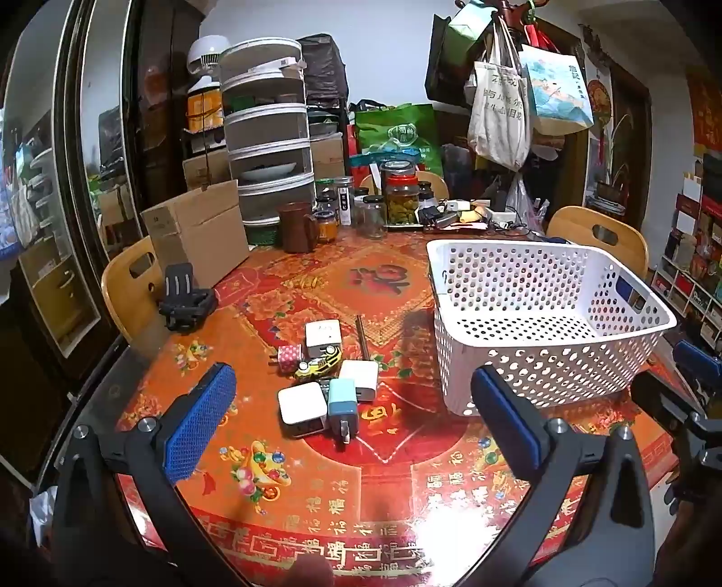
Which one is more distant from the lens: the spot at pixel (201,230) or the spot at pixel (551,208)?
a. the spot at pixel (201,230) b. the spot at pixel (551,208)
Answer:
b
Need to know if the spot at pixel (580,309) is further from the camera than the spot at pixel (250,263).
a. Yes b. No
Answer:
b
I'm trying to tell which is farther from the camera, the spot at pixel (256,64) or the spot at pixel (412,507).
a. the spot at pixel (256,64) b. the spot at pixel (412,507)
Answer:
a
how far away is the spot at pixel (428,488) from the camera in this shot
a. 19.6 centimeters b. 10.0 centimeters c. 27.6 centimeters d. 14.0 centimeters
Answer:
a
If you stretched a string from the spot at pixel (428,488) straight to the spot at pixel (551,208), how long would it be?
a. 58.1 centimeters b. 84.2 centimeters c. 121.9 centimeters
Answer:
c
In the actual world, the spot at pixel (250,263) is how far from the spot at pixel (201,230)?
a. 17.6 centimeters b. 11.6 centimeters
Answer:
a
